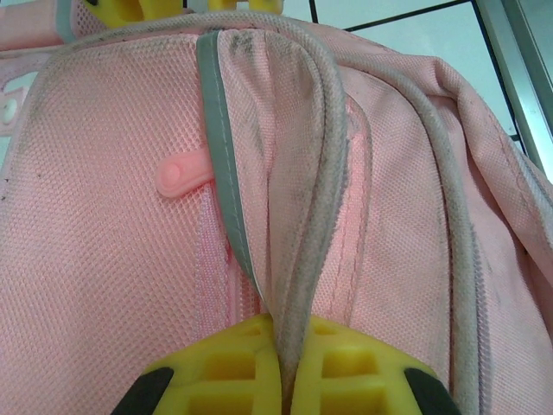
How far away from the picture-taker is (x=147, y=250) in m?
0.108

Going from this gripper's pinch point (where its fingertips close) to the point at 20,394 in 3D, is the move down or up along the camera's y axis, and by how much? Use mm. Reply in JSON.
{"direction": "down", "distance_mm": 28}

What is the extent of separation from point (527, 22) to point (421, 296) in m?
0.203

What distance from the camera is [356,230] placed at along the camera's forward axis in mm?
103

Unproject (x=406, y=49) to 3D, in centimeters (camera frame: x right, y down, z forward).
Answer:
(8.4, -10.2, 21.7)

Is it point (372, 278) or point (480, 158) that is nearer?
point (372, 278)

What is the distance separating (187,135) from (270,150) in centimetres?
2.8

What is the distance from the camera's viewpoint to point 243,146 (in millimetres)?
95

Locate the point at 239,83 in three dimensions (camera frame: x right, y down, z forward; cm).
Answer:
(-1.0, -3.6, 9.7)

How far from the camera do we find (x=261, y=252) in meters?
0.092

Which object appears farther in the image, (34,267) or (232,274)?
(34,267)

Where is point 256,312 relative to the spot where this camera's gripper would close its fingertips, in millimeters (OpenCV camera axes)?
(-7, -5, 2)

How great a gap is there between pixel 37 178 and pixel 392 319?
5.28 inches

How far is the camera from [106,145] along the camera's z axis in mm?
120

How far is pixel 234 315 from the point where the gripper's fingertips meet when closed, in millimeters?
14

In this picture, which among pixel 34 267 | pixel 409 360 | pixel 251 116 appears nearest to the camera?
pixel 409 360

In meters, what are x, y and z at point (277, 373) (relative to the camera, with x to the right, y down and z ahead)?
(0.001, 0.030, 0.063)

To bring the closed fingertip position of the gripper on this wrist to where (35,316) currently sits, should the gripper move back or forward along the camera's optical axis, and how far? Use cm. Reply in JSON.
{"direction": "forward", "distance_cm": 2.5}

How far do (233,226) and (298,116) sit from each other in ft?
0.112

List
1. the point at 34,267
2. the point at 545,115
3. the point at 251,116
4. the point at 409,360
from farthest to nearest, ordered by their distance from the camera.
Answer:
the point at 545,115 → the point at 34,267 → the point at 251,116 → the point at 409,360

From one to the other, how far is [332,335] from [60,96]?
128 millimetres

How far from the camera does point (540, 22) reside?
20.1 cm

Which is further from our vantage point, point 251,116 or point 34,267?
point 34,267

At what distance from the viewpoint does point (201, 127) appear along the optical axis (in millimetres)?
104

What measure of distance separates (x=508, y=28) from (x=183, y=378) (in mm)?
255

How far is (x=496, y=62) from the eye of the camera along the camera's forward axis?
201mm

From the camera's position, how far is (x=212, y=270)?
3.96 inches
